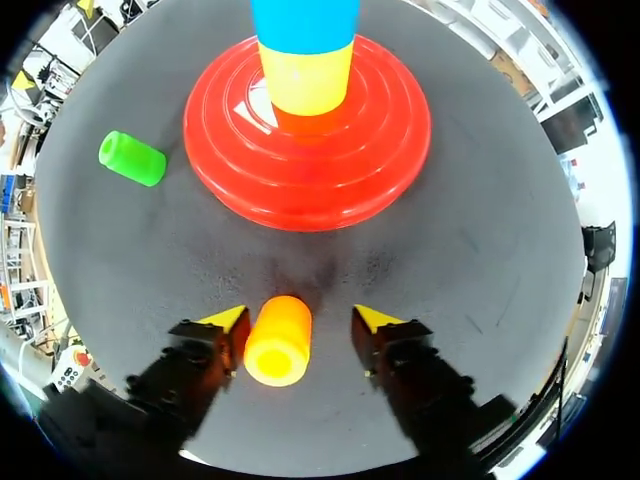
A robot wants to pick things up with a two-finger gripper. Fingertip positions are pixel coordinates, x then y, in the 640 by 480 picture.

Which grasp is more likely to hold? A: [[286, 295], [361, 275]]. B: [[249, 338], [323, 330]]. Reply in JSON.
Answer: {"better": "B", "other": "finger_hits_object"}

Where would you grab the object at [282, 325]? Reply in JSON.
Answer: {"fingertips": [[239, 315], [329, 343]]}

